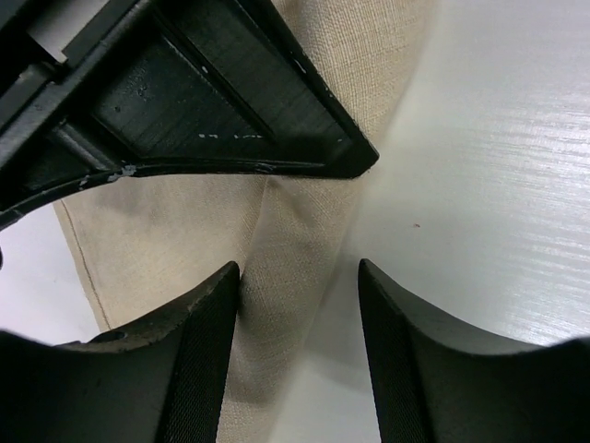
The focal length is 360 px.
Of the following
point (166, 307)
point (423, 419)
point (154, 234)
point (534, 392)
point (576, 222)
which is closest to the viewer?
point (534, 392)

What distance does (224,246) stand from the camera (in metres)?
0.185

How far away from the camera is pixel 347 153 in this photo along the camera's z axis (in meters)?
0.121

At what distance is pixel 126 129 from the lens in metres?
0.098

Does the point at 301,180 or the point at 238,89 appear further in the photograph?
the point at 301,180

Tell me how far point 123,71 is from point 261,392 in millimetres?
139

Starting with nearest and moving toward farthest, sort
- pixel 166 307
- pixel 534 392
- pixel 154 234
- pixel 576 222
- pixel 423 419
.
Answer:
pixel 534 392 < pixel 423 419 < pixel 166 307 < pixel 576 222 < pixel 154 234

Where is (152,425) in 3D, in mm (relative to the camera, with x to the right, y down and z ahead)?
(-28, 39, 68)

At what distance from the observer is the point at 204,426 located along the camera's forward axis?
0.312 feet

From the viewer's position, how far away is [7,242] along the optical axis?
287 mm

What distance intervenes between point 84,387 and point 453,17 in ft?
0.518

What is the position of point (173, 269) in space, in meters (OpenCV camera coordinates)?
(-0.071, 0.026, 0.202)

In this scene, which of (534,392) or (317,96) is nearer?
(534,392)

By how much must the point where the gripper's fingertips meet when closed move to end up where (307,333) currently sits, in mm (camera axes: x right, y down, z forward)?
(5, 31, 13)

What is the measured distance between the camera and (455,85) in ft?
0.443

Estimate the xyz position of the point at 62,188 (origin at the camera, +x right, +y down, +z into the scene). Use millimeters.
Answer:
(-63, -9, 94)

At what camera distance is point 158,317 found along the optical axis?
90 mm

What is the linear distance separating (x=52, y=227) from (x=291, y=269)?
0.212 m

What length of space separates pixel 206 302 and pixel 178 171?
39 millimetres

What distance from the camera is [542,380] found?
41 mm

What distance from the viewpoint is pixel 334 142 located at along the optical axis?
11.8 cm

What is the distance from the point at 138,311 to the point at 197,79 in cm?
16.5

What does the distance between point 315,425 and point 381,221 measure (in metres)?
0.099

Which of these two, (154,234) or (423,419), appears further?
(154,234)

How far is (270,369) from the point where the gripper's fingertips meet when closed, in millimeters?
47

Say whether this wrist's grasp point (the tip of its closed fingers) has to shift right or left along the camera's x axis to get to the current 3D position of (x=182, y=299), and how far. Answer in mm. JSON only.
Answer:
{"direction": "left", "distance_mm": 32}

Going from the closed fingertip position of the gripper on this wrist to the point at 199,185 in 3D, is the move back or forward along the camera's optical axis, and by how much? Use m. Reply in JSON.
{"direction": "forward", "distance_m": 0.043}
